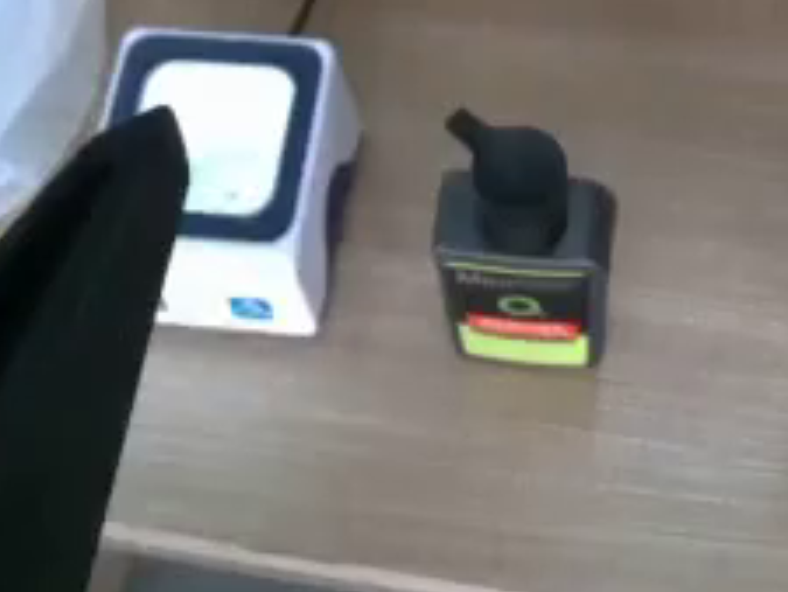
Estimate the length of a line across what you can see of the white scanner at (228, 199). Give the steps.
True size ≈ 12.1 cm
Opposite edges: (221, 327), (238, 37)
Size in pixels = √((238 − 221)² + (327 − 37)²) = 290 px
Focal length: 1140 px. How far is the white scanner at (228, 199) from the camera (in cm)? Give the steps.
Depth = focal length × true size ÷ size in pixels = 1140 × 12.1 ÷ 290 = 47.6 cm
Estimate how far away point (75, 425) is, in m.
0.091
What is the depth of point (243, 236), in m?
0.440
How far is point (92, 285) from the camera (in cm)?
9.5
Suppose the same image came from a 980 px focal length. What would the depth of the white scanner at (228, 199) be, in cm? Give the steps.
Depth = focal length × true size ÷ size in pixels = 980 × 12.1 ÷ 290 = 40.9 cm
